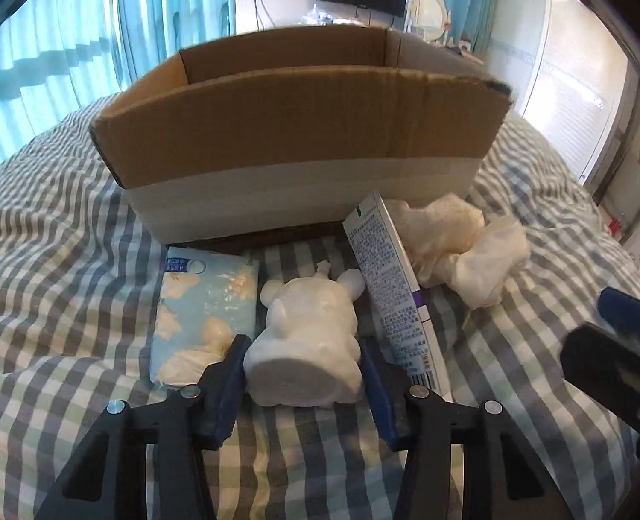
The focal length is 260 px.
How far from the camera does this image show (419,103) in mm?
97

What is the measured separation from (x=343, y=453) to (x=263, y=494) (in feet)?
0.13

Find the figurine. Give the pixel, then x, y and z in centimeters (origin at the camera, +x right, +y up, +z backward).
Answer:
(309, 341), at (-0.3, -2.8, -8.8)

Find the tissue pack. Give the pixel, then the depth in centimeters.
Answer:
(203, 311), 11.1 centimeters

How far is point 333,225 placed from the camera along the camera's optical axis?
0.15 metres

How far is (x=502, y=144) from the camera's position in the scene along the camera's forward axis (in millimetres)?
243

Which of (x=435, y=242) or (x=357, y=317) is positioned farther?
(x=357, y=317)

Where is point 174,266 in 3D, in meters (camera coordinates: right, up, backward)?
(-0.079, -0.003, -0.129)

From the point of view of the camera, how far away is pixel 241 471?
0.259 feet

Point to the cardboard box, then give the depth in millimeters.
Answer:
(296, 124), 98 millimeters

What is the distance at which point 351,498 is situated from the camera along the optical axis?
0.245 feet

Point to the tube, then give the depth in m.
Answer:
(394,299), 0.113 m

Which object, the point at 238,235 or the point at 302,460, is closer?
the point at 302,460

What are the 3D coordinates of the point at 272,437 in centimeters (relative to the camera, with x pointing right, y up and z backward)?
(-2.0, -7.6, -9.3)

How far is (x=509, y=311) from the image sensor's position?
0.11 meters

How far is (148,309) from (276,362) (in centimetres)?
10.6

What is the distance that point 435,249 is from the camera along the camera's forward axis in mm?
109

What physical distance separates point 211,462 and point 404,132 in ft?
0.55

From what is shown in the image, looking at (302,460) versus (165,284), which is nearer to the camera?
(302,460)

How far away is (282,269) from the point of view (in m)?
0.15

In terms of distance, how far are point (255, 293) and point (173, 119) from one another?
3.45 inches
